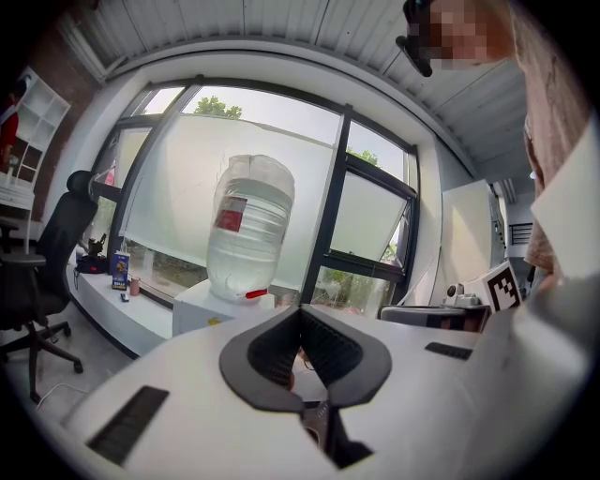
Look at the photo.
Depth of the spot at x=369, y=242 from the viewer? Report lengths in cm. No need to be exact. 115 cm.
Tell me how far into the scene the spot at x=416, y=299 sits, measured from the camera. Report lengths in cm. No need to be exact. 94 cm.
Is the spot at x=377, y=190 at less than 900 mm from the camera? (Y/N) N.
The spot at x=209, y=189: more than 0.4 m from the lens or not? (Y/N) Y.
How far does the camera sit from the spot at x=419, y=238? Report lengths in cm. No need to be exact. 109 cm.
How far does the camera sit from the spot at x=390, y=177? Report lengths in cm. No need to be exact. 114 cm.
